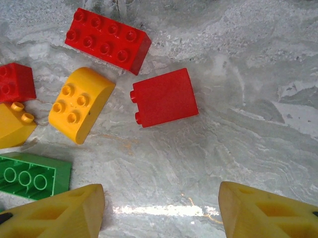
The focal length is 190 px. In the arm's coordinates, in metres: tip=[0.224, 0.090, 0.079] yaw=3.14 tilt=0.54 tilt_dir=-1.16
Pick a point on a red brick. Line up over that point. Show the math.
Red brick: pixel (163, 97)
Where the gripper would land: (180, 166)
Gap right in the image ≈ -0.006 m
Gap up in the image ≈ 0.051 m
Image right, in the arm's axes = (cos(yaw), sin(yaw)) = (cos(3.14), sin(3.14)) = (-1.000, 0.002)
Image up, in the arm's axes = (-sin(yaw), cos(yaw)) = (-0.002, -1.000)
Move = gap right × image right + gap up × image up = -0.006 × (-1.000, 0.002) + 0.051 × (-0.002, -1.000) = (0.006, -0.051) m
Target = tip + move = (0.224, 0.090) + (0.006, -0.051) = (0.230, 0.039) m
Distance to move = √(0.006² + (-0.051)²) = 0.051 m
Lined up to begin with (within 0.02 m)? 0.051 ≥ 0.02, so no
